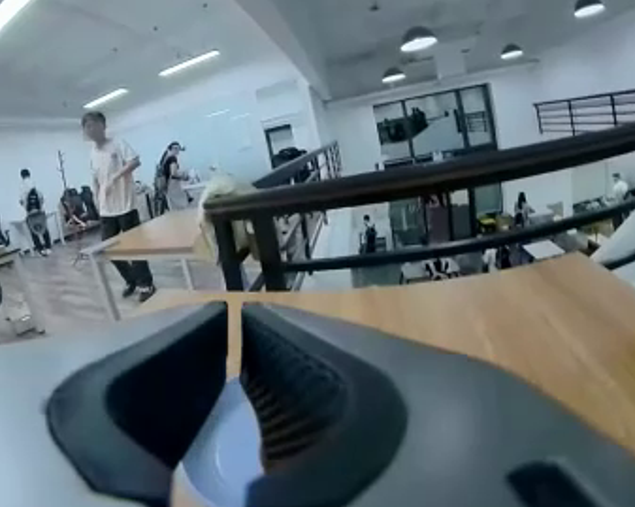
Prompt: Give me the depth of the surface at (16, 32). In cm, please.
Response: 159.4cm

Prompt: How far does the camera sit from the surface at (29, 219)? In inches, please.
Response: 136.2in

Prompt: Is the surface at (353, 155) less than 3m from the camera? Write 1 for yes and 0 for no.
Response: 0

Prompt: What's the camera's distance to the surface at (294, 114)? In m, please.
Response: 4.717m

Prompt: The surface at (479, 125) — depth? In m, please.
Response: 5.992m

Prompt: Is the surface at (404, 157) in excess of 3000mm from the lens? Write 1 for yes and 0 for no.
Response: 1

